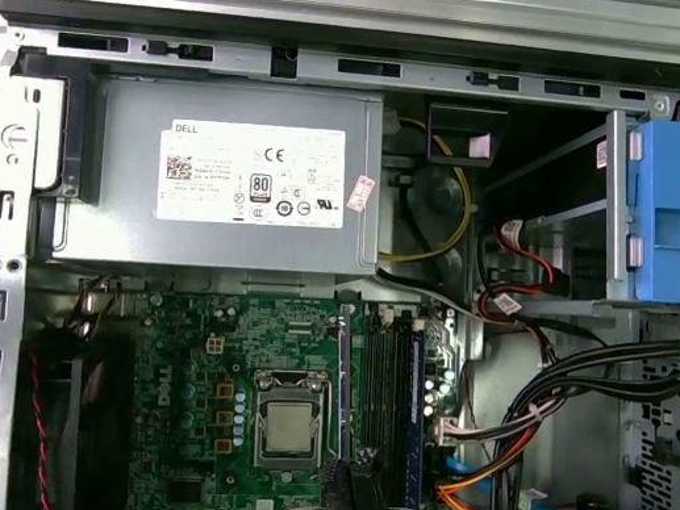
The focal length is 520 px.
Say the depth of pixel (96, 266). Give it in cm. About 23.6 centimetres.
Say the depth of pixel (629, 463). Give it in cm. About 40.3 centimetres.
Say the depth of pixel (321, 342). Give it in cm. About 36.0 centimetres.
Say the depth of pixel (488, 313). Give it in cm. About 35.8 centimetres.
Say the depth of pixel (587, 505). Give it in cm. About 36.2 centimetres.
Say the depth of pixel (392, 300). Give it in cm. About 37.5 centimetres.
